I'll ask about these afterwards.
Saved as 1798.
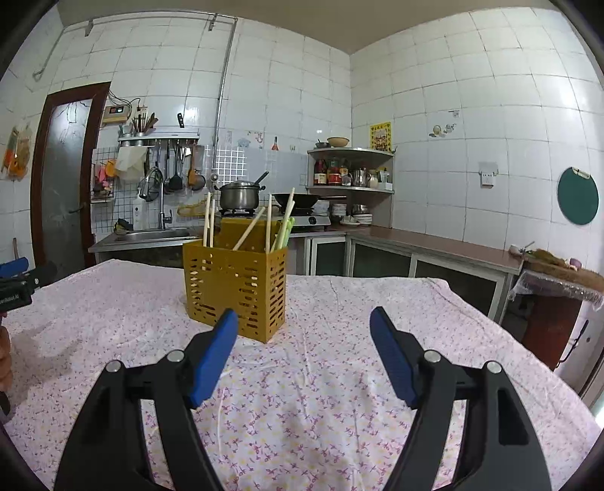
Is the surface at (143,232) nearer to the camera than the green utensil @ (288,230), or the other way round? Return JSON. {"value": "green utensil @ (288,230)"}
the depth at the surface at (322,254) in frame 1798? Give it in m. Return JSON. {"value_m": 1.481}
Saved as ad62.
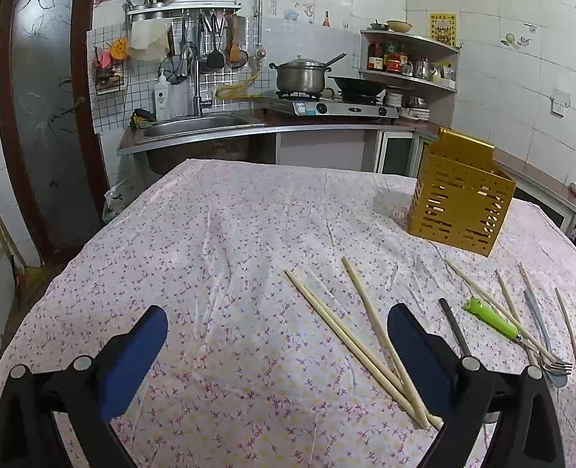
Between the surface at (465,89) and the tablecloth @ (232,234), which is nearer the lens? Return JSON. {"value": "tablecloth @ (232,234)"}
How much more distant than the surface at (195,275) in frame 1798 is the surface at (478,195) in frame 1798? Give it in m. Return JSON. {"value_m": 0.874}
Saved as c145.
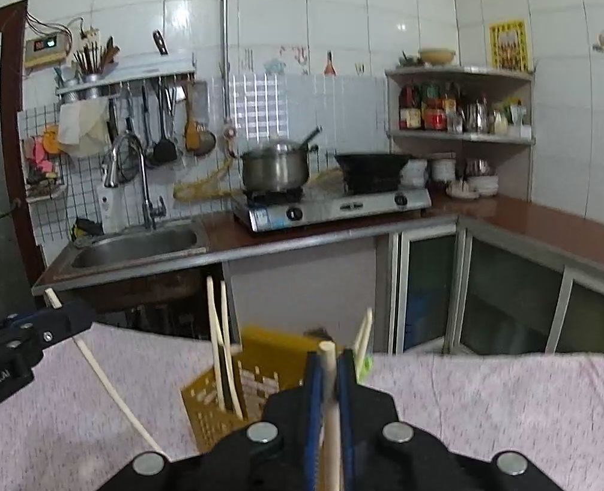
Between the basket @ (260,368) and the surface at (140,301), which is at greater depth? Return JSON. {"value": "surface at (140,301)"}
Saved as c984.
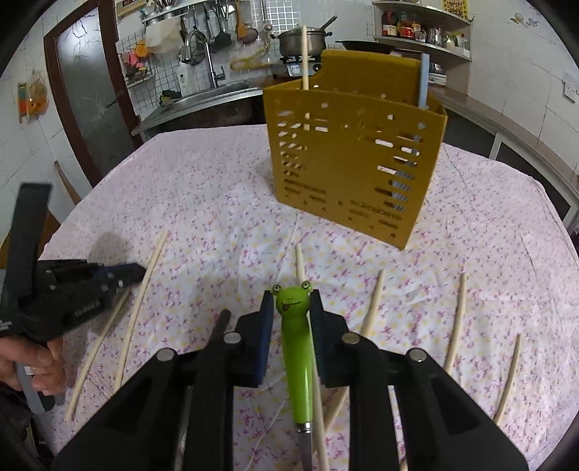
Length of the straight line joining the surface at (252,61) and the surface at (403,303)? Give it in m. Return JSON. {"value_m": 1.488}
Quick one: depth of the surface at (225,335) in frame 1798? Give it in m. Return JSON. {"value_m": 0.095}
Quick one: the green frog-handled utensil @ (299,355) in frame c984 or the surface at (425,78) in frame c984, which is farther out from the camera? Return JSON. {"value": "surface at (425,78) in frame c984"}
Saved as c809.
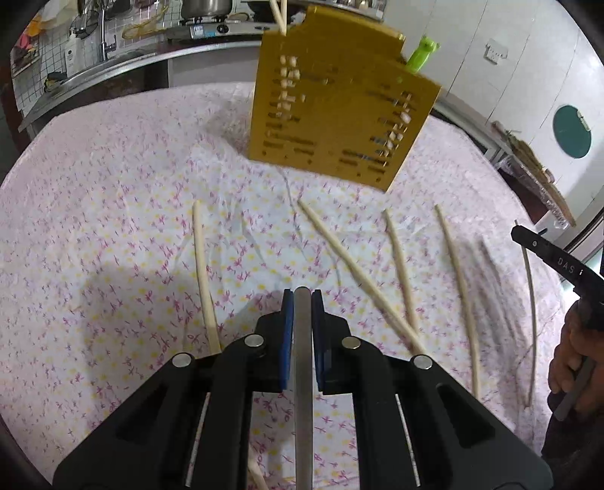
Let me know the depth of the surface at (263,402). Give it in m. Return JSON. {"value_m": 0.108}
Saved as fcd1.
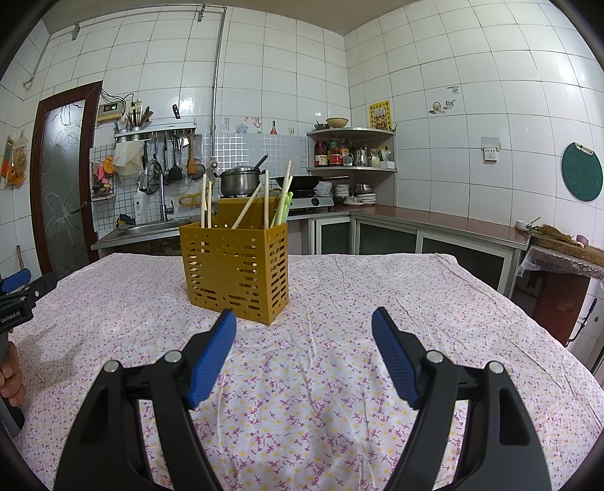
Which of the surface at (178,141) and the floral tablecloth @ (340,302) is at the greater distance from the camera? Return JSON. {"value": "surface at (178,141)"}
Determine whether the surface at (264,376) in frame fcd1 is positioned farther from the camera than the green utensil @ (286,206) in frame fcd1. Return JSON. {"value": false}
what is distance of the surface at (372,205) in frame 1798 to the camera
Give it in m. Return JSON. {"value_m": 2.031}
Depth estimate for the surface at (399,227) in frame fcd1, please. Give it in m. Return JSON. {"value_m": 1.199}
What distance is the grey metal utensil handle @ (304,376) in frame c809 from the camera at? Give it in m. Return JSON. {"value_m": 0.099}
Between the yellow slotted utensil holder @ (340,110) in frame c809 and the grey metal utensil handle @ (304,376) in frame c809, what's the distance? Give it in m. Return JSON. {"value_m": 0.194}
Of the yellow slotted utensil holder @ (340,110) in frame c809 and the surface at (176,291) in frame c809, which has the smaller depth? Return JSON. {"value": "surface at (176,291) in frame c809"}
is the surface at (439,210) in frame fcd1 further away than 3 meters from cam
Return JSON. {"value": false}
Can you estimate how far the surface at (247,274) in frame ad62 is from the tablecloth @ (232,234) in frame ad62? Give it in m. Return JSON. {"value_m": 0.081}
